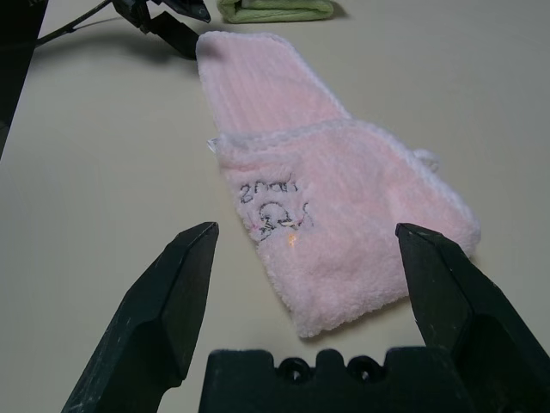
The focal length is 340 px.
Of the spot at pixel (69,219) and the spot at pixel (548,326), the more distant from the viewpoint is the spot at pixel (69,219).
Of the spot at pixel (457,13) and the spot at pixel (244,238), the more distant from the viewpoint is the spot at pixel (457,13).
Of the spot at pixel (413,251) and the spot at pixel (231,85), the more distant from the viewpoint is the spot at pixel (231,85).
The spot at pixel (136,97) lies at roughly thirty-three centimetres from the camera.
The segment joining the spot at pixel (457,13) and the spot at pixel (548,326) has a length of fifty-five centimetres.
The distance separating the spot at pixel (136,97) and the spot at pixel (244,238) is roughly twenty centimetres.
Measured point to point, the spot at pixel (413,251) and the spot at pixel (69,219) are twenty-one centimetres apart.
